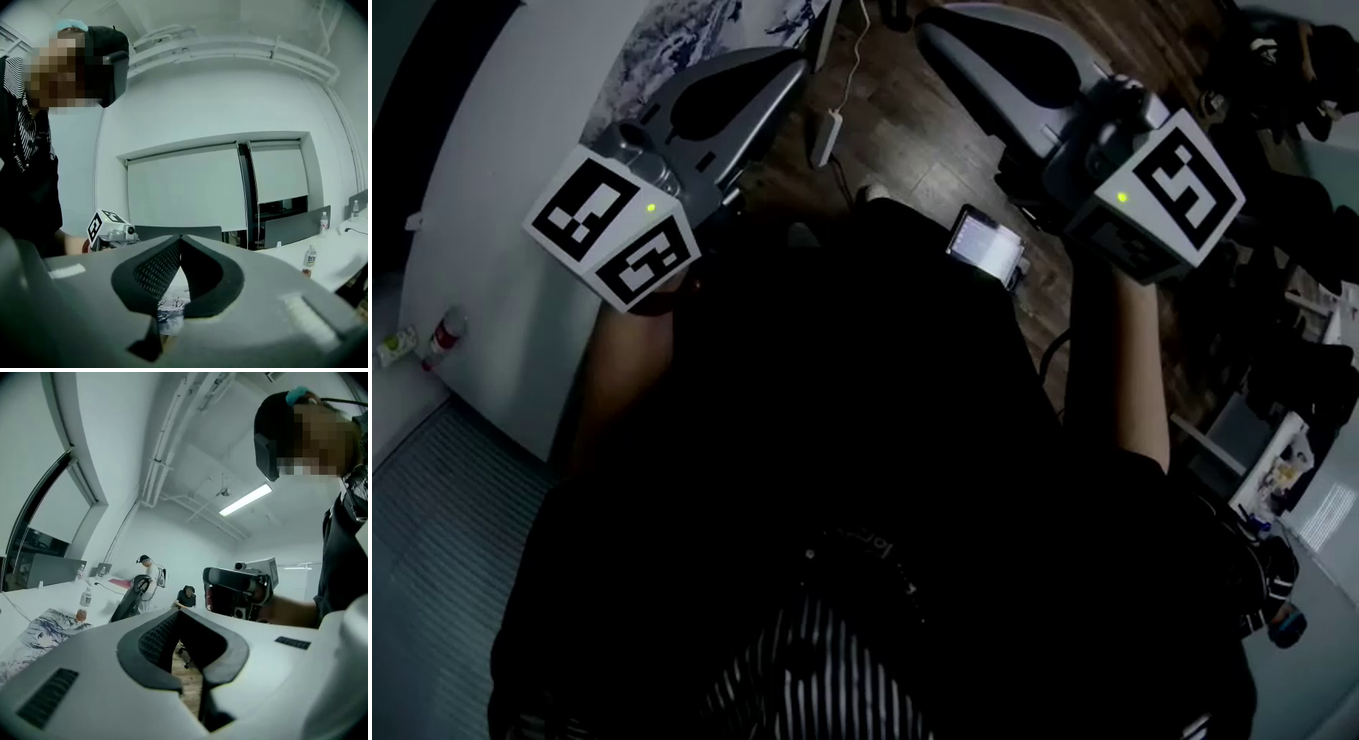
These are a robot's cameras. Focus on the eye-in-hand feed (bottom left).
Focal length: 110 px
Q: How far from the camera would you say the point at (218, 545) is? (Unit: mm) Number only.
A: 3483
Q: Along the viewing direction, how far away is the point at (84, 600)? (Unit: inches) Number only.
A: 18.3
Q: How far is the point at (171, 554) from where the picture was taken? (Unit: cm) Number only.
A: 289.3
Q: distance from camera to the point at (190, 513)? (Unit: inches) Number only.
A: 129.7
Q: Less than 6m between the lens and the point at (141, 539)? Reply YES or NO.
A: YES
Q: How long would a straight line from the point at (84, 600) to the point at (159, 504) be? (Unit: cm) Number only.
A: 311.6
